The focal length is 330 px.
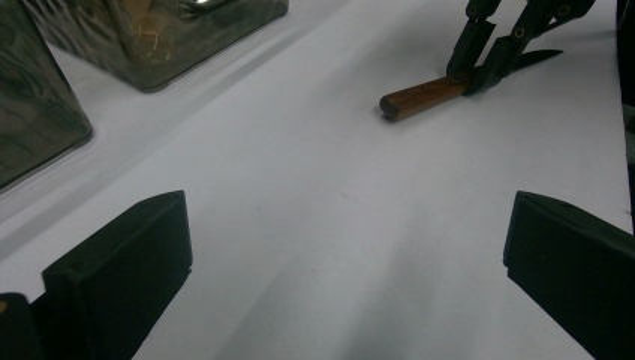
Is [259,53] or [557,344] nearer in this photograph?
[557,344]

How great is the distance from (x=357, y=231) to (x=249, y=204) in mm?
51

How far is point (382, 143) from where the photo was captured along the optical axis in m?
0.186

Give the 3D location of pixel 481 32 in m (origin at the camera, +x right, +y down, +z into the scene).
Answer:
(0.110, -0.098, 0.214)

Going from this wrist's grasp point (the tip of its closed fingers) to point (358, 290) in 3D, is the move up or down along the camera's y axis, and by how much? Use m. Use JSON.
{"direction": "down", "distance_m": 0.038}

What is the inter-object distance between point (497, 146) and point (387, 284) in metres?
0.118

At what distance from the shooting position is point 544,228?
0.067 meters

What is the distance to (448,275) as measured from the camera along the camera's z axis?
0.137m

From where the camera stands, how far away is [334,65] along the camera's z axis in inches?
9.18

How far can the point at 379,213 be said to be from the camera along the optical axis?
15.5cm

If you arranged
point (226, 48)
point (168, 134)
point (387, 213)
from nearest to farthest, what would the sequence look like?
point (387, 213), point (168, 134), point (226, 48)

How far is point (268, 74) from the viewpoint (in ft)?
0.719

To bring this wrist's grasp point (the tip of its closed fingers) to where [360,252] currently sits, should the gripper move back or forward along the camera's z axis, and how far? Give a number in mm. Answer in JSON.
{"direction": "forward", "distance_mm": 28}

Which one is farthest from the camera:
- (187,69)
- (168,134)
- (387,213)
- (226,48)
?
(226,48)

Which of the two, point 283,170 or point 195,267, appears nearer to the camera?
point 195,267

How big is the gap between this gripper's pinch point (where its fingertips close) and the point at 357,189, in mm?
51

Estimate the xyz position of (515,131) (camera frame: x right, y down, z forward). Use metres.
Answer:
(0.126, -0.030, 0.203)

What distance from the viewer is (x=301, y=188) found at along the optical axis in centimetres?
16.0

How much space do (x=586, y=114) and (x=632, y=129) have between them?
4.4 cm

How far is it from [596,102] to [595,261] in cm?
24.3

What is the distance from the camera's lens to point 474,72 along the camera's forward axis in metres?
0.224

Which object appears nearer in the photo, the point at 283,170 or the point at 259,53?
the point at 283,170

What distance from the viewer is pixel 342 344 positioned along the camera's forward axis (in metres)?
0.117

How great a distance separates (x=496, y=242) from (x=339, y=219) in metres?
0.074

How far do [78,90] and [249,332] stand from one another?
177mm

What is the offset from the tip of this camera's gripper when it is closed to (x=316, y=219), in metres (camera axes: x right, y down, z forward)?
(-0.010, 0.012, 0.037)

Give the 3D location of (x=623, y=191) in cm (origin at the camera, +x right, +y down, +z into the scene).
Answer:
(17.0, 0.6, 17.8)
